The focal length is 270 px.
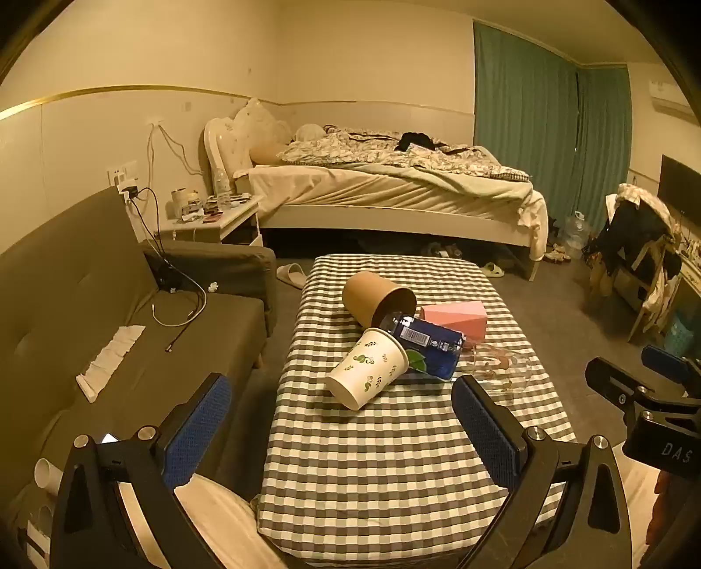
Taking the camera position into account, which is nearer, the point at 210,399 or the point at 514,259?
the point at 210,399

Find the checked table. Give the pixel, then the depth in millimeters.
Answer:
(377, 473), 233 millimeters

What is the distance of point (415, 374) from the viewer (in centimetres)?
34.1

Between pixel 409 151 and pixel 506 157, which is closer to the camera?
pixel 409 151

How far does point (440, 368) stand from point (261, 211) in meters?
1.388

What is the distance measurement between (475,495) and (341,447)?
158mm

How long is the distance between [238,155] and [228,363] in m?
1.407

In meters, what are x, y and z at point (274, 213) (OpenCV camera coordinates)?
(-0.383, -0.502, 1.465)

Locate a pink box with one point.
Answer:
[454, 317]

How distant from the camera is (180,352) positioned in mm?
626

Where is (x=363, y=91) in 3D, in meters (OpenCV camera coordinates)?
(0.234, -2.137, 2.122)

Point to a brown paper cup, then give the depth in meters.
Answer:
(377,300), 0.353 meters

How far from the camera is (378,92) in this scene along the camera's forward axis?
2.114 meters

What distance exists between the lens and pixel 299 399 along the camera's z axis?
0.310 m

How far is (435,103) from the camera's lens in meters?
2.117

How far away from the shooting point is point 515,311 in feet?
4.151

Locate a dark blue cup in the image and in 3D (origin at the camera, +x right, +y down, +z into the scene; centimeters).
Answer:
[427, 346], at (10.4, 5.5, 30.6)

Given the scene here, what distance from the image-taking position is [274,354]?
3.421 ft

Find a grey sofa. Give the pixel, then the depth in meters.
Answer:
(110, 307), 0.633 meters

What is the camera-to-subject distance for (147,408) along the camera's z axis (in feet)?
1.550

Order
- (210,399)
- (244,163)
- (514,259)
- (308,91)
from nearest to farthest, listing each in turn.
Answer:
(210,399) < (244,163) < (514,259) < (308,91)

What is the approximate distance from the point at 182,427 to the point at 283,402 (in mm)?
253

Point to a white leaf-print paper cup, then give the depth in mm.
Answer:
[368,370], 282 mm
